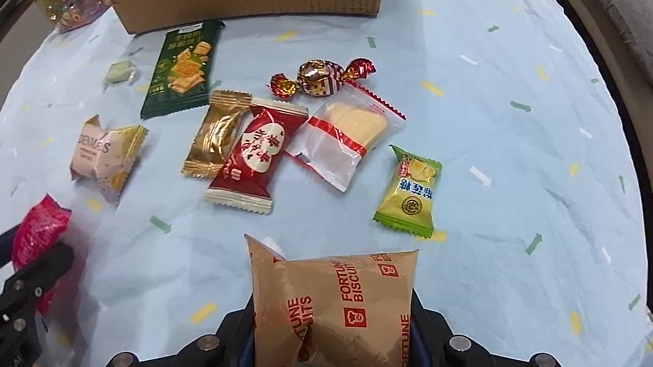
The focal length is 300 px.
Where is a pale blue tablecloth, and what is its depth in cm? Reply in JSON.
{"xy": [501, 181], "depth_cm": 15.4}
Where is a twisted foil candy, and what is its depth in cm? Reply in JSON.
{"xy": [322, 78], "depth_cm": 16.3}
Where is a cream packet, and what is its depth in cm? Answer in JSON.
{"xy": [106, 161], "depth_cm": 14.0}
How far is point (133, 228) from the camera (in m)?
0.15
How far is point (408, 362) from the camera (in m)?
0.08
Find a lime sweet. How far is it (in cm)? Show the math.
Pixel: (408, 190)
Opposite edges: (401, 231), (421, 157)
Apparent size = √((421 − 401)² + (231 − 157)²) = 77 px
True size ≈ 3.8 cm
Depth = focal length × true size / apparent size = 300 × 3.8 / 77 = 14.8 cm
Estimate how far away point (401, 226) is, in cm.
14.2
